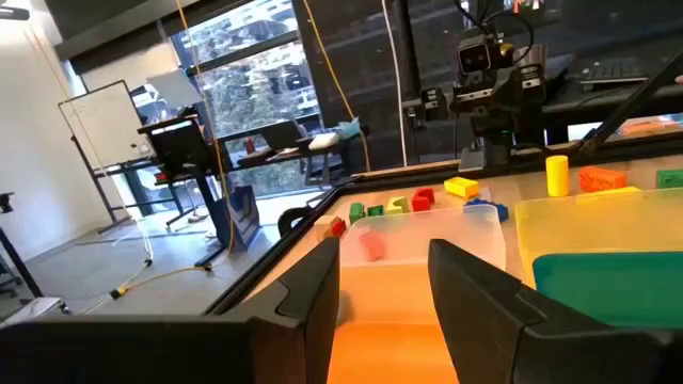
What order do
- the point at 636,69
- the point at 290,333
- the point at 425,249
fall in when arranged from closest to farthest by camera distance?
the point at 290,333
the point at 425,249
the point at 636,69

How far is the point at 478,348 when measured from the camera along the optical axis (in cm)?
7.3

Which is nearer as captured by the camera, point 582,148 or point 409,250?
point 409,250

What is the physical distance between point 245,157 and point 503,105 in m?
2.059

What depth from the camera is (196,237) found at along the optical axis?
11.241 ft

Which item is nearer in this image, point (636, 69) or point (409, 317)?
point (409, 317)

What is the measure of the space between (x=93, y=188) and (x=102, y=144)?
844 mm

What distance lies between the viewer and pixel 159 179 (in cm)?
253.2

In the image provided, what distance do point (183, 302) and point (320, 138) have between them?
4.732 feet

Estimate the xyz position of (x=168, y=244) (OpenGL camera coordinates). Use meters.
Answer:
(-1.766, -0.492, -3.438)

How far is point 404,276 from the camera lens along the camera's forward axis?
1.163 ft

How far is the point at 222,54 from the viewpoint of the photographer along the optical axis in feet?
11.754

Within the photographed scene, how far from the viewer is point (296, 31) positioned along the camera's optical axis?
332.7 cm

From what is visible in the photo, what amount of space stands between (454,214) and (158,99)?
389.5 cm

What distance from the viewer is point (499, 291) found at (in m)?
0.070

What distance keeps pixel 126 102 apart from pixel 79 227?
67.96 inches

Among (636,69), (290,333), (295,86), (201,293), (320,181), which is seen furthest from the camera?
(295,86)

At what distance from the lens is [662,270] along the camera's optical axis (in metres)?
0.272

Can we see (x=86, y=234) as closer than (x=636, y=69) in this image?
No

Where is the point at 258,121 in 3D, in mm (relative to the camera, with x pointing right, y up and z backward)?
(-932, 810, -3748)

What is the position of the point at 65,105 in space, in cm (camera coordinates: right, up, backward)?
(-290.6, 94.4, -355.8)

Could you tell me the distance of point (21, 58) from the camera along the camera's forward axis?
3496 millimetres

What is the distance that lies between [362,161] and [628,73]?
181.5cm
